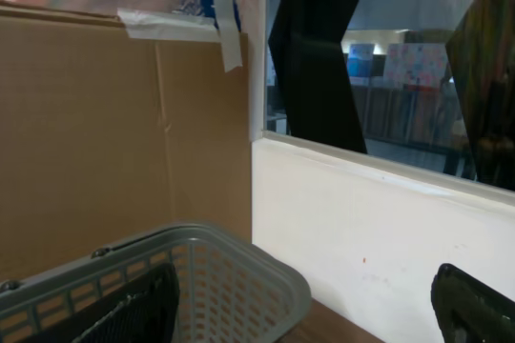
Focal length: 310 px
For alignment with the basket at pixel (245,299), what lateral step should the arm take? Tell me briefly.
Roughly 90 mm left for the basket.
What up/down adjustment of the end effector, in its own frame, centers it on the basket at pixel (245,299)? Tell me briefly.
It's 317 mm down in the gripper's frame.
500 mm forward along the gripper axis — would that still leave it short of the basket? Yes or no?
no
